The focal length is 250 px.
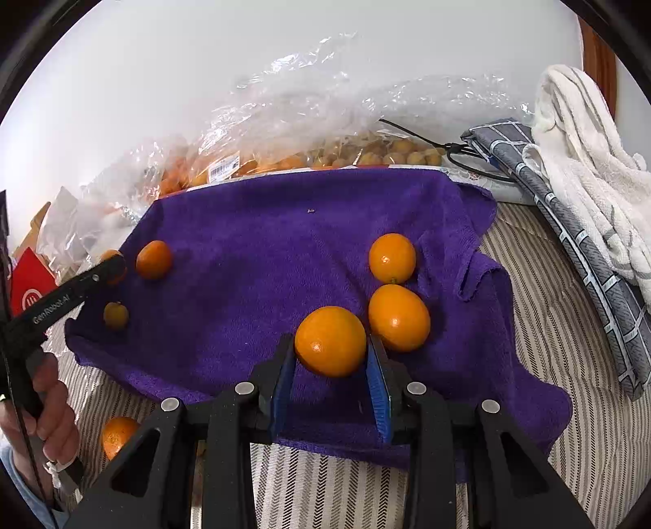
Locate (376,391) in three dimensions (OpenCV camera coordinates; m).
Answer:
(0.017, 0.042, 0.085)

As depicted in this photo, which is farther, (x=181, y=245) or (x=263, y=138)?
(x=263, y=138)

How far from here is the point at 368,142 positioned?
0.848 feet

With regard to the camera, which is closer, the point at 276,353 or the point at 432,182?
the point at 276,353

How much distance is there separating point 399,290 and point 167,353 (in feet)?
0.54

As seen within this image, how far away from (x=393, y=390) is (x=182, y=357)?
14.5 cm

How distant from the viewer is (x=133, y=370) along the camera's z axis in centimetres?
10.9

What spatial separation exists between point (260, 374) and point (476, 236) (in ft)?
0.47

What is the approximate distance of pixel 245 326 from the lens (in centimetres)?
15.9

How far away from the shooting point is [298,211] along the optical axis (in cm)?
23.2

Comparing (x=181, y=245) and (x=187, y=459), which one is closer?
(x=187, y=459)

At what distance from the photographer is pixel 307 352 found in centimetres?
10.4

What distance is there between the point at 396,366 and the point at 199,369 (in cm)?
12.5

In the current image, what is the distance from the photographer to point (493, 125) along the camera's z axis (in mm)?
206

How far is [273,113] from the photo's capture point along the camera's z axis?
275mm

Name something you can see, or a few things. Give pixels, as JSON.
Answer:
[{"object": "grey checked cloth", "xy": [566, 215]}]

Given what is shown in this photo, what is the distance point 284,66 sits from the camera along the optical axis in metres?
0.23

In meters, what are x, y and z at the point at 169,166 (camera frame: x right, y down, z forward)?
(-0.240, -0.165, 0.290)
